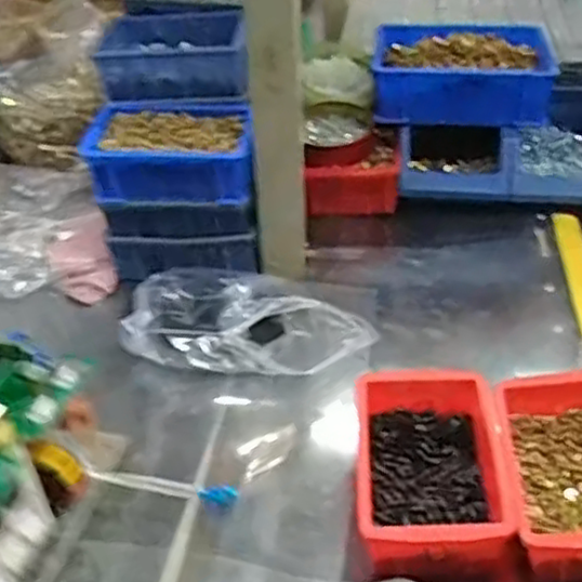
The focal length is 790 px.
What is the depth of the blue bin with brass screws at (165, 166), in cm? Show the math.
Edge pixels: (77, 150), (252, 152)
True span ≈ 16.2 cm
Apparent span = sqrt((252 - 77)^2 + (152 - 150)^2) = 175 px
Distance = focal length * true span / apparent span = 790 * 16.2 / 175 = 73.1 cm
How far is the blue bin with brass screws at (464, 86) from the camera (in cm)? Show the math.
Edge pixels: (372, 75), (558, 75)
True span ≈ 21.1 cm
Apparent span = 558 - 372 = 186 px
Distance = focal length * true span / apparent span = 790 * 21.1 / 186 = 89.6 cm
